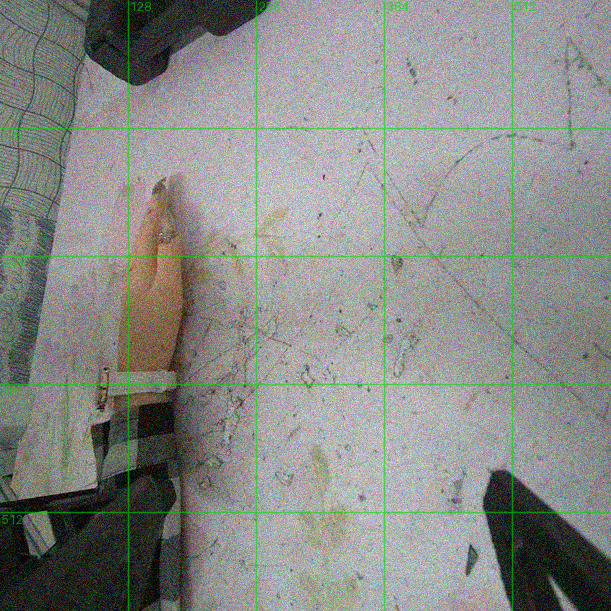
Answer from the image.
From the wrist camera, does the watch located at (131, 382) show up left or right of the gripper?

left

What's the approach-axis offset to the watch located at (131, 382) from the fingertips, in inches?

about 6.0 inches

